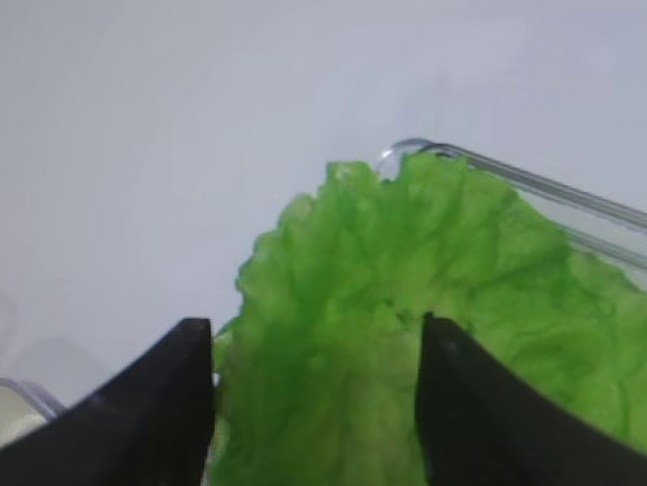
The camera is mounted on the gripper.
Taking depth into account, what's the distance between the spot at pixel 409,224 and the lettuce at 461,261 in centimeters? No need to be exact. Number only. 2
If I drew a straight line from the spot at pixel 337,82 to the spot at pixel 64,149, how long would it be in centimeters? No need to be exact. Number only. 16
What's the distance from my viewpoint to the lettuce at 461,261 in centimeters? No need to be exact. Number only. 16
